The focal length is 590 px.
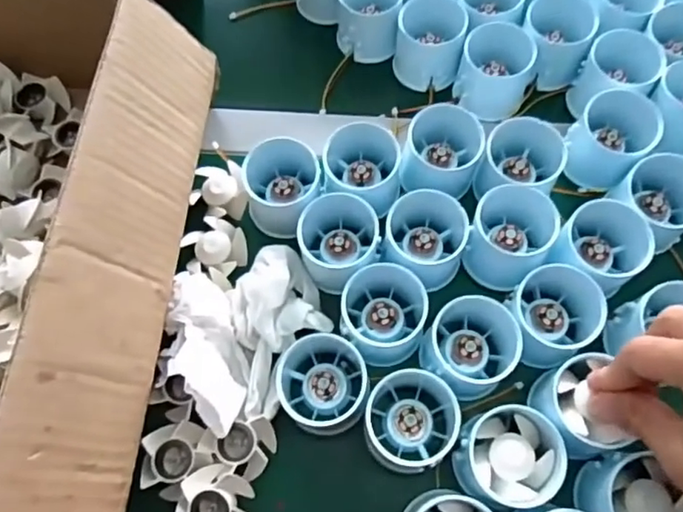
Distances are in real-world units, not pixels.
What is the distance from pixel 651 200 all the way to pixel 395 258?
0.574ft

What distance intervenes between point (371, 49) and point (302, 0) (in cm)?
8.2

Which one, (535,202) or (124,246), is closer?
(124,246)

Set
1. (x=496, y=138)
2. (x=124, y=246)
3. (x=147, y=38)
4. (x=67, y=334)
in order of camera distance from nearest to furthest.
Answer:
(x=67, y=334)
(x=124, y=246)
(x=147, y=38)
(x=496, y=138)

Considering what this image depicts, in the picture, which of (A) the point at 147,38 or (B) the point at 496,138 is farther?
(B) the point at 496,138

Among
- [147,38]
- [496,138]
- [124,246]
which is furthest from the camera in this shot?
[496,138]

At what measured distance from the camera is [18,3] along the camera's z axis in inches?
15.38

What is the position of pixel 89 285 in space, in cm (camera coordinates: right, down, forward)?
(-12.8, 1.5, 29.9)

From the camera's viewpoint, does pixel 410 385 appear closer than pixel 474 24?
Yes

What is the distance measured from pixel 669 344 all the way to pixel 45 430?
0.289 meters

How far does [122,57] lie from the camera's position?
346mm

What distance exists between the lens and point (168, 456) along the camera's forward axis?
1.196 ft

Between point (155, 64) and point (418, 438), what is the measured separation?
28.2 cm

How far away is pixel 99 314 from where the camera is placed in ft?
0.990

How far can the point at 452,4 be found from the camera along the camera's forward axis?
443mm

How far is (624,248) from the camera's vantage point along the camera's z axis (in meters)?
0.392

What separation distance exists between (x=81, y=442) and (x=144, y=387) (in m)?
0.045

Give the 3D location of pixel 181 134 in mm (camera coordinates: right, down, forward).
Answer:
(-104, -80, 382)

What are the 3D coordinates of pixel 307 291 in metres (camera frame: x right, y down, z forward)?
(-0.023, 0.024, 0.395)

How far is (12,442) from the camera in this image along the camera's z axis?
10.49 inches

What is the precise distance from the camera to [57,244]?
295 mm

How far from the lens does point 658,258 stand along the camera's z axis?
0.420 m
